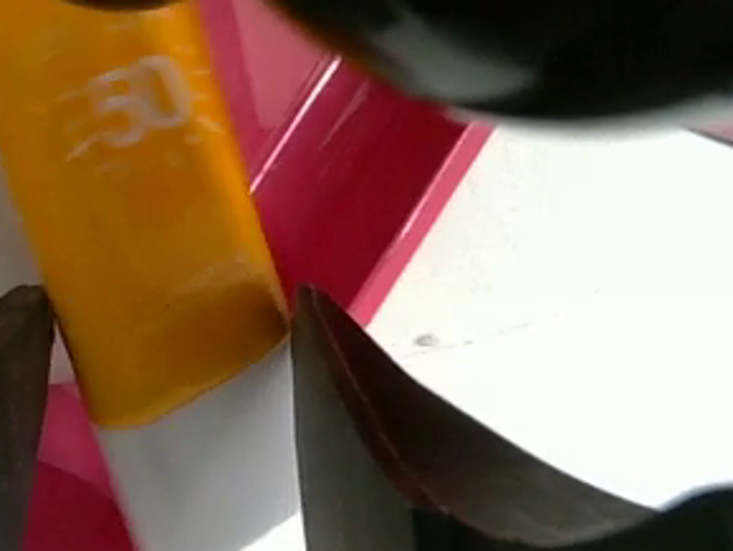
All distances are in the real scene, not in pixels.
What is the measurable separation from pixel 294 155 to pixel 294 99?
11mm

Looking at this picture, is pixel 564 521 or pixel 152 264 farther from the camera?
pixel 152 264

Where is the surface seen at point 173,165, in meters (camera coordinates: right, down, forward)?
(-0.025, -0.014, 0.127)

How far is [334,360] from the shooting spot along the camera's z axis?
0.368ft

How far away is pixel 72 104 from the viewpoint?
120mm

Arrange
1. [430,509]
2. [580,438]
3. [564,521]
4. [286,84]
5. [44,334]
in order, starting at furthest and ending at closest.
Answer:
[580,438]
[286,84]
[44,334]
[430,509]
[564,521]

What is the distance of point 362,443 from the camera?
0.088 metres

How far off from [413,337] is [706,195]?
0.280 ft

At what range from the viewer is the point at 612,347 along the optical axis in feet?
0.844

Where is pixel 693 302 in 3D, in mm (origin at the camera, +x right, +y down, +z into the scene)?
(81, 6, 266)

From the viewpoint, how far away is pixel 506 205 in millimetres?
228

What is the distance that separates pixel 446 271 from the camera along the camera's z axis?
225 millimetres

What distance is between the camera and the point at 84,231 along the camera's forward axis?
0.412ft

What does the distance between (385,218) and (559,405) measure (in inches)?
3.97

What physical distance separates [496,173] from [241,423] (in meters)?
0.103

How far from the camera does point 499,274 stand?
233mm

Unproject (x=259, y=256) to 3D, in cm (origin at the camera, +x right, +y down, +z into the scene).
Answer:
(-1.5, -0.3, 13.8)

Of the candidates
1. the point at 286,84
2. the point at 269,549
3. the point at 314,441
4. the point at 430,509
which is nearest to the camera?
the point at 430,509

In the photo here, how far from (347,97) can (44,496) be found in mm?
91

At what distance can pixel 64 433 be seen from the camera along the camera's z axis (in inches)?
7.14

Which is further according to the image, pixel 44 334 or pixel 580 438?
pixel 580 438

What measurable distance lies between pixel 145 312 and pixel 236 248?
0.59 inches

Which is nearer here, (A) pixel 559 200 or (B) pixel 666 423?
(A) pixel 559 200
